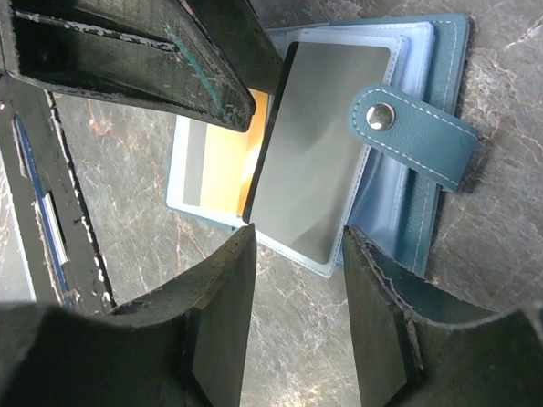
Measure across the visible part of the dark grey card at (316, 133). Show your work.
Actual span ≈ 8.7 cm
Opposite edges: (285, 244), (343, 44)
Apparent span = √((343 - 285)² + (244 - 44)²) = 208 px
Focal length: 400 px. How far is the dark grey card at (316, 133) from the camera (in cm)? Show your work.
Distance from the camera = focal length · actual span / apparent span = 400 · 8.7 / 208 = 16.7 cm
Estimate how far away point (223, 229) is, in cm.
21.7
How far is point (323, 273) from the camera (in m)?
0.163
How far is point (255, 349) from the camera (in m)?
0.201
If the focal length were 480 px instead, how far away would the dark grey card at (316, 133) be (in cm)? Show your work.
Distance from the camera = focal length · actual span / apparent span = 480 · 8.7 / 208 = 20.1 cm
